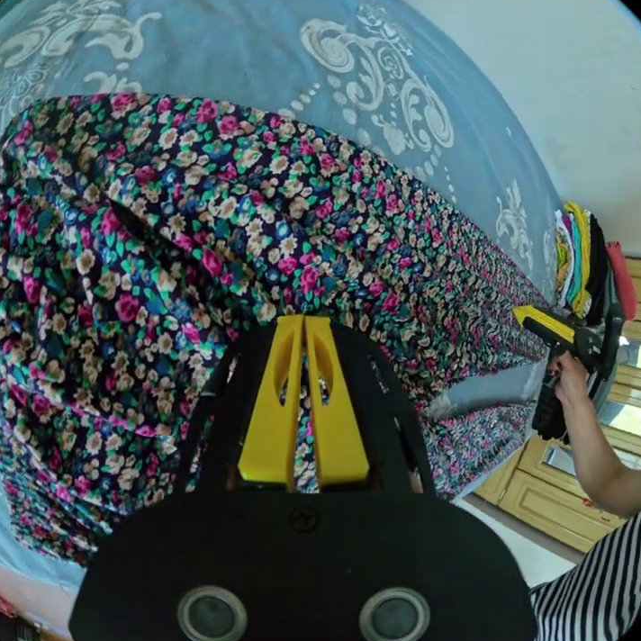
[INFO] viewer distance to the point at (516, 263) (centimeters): 58.7
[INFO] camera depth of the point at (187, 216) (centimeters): 18.9
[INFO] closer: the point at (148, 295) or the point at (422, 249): point at (148, 295)
